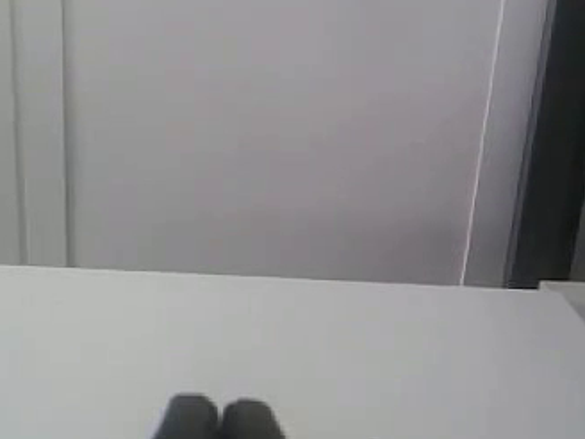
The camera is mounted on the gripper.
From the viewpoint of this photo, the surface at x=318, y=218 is 0.950m away.
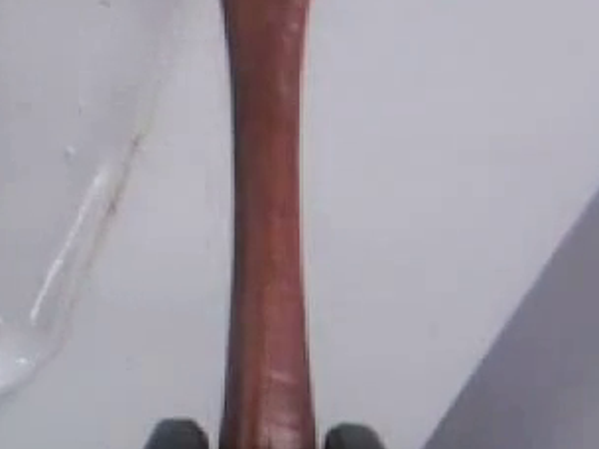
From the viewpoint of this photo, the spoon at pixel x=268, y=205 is 0.115m away.
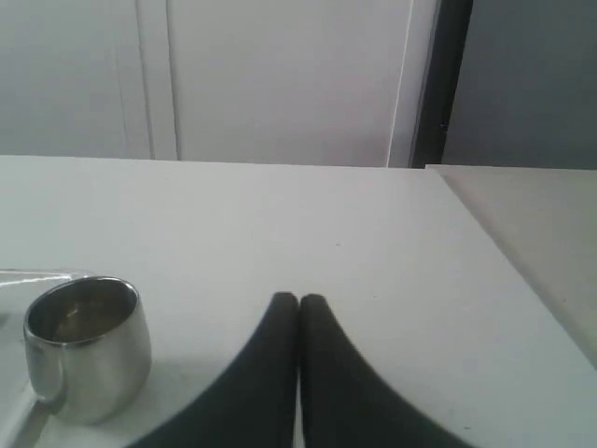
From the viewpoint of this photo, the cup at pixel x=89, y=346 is 0.285m away.
